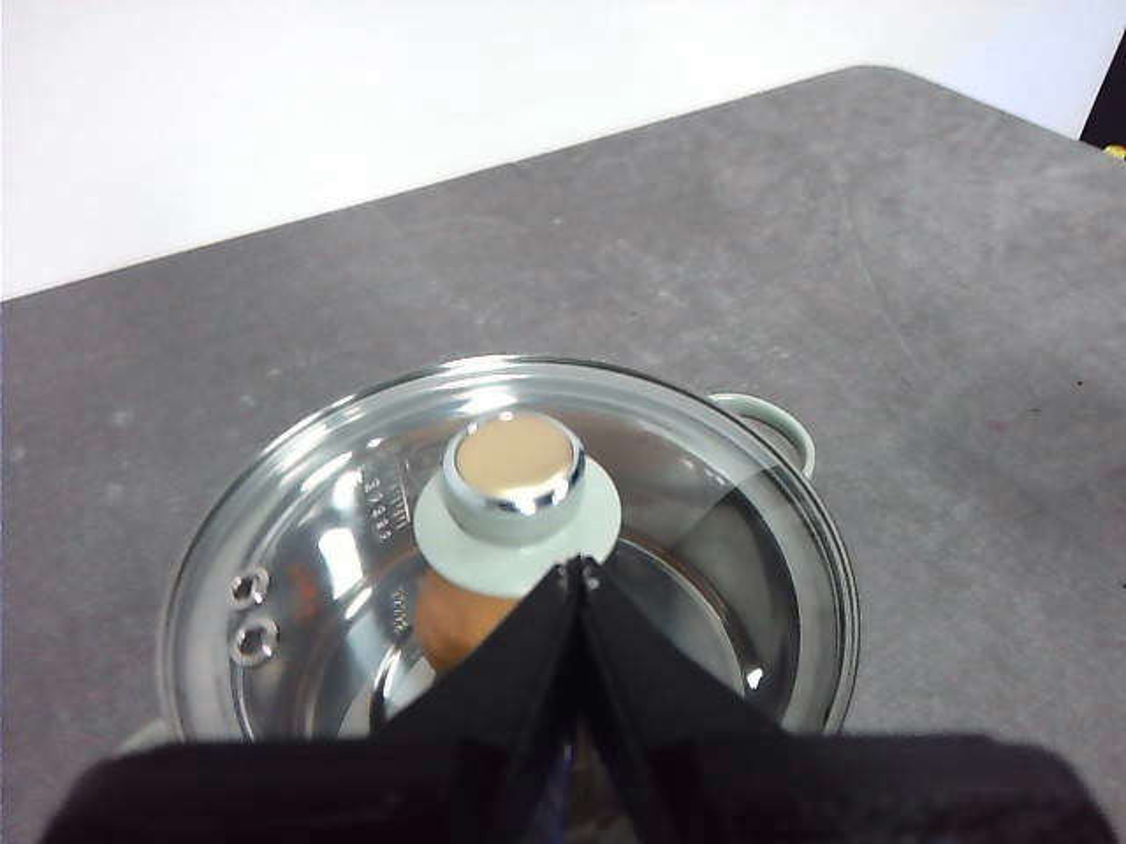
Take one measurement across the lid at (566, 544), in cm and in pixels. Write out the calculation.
True size ≈ 24.3 cm
Endpoints: (188, 550), (839, 540)
Size in the image = √((839 - 188)² + (550 - 540)²) = 651 px
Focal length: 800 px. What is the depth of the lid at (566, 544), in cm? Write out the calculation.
Distance from the camera = focal length · true size / size in the image = 800 · 24.3 / 651 = 29.9 cm
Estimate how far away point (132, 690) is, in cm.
41.0
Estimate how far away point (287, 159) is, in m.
0.701
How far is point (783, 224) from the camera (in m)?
0.726
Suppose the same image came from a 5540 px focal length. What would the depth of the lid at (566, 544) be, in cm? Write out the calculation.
Distance from the camera = focal length · true size / size in the image = 5540 · 24.3 / 651 = 206.8 cm
